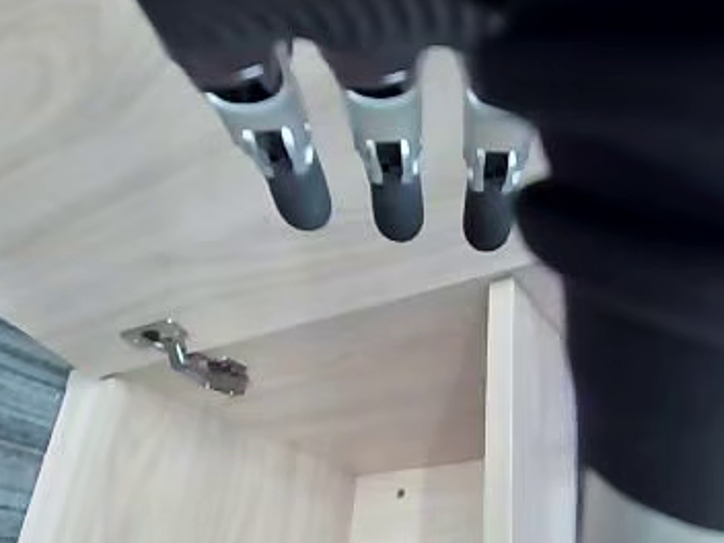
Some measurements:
**Has point [149, 223] got more than 20 centimeters of space between it and the camera?**
yes

**Length of the straight line joining point [122, 309] and point [52, 149]?**
about 14.6 centimeters

**From the camera, how far is point [122, 309]?**
about 50.3 centimeters

**Depth reading at point [52, 149]?**
about 39.2 centimeters

**How do point [496, 89] and point [48, 204] compare, which is closer to the camera?**
point [496, 89]

